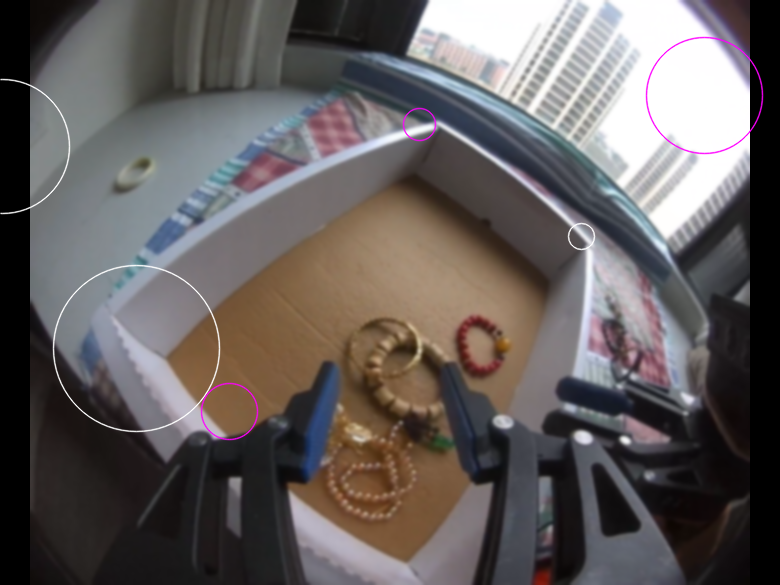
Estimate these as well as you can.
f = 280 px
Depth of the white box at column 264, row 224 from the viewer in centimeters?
21.5 centimeters
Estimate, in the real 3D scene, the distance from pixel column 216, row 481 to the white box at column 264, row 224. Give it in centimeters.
20.4 centimeters
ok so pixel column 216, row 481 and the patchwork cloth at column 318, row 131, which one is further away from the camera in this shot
the patchwork cloth at column 318, row 131
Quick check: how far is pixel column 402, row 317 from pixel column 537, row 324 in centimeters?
20.2 centimeters
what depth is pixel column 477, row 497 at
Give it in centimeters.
18.6 centimeters
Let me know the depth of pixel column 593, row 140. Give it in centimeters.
56.2 centimeters
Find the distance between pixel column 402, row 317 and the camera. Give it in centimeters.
28.8 centimeters
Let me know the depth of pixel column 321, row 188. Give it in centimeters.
25.1 centimeters
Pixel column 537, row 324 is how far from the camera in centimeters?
34.6 centimeters
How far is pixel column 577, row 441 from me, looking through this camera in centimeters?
6.1 centimeters
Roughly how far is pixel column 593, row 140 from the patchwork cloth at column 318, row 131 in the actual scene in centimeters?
77.8 centimeters
